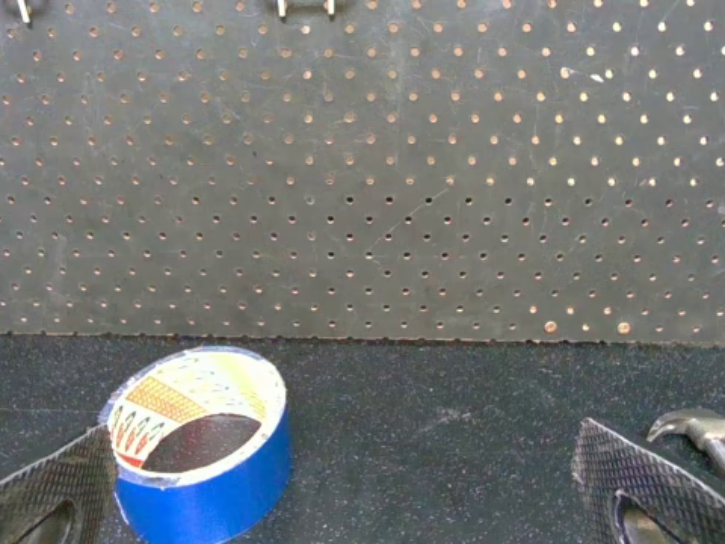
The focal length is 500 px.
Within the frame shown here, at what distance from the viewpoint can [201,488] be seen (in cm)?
20.9

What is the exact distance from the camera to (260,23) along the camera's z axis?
0.288 m

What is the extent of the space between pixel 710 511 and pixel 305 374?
28.0 centimetres

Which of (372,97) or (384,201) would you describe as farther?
(384,201)

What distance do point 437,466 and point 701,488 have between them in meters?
0.214

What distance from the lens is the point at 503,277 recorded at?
341mm

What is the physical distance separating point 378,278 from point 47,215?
0.762ft

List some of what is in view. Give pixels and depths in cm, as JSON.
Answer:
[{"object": "tape roll", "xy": [200, 440], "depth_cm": 28.2}]

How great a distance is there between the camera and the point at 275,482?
0.244 meters

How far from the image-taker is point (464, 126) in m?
0.306

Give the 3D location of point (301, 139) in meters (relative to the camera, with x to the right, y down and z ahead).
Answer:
(-0.039, -0.083, 0.311)

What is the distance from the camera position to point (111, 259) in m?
0.343

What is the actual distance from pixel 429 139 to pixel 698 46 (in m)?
0.158

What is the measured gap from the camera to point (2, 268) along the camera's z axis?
34.7cm

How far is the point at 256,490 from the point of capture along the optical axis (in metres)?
0.229

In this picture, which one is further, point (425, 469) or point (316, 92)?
point (316, 92)

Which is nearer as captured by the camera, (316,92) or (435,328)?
(316,92)

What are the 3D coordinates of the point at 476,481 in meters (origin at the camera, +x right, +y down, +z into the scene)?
(0.060, 0.111, 0.262)
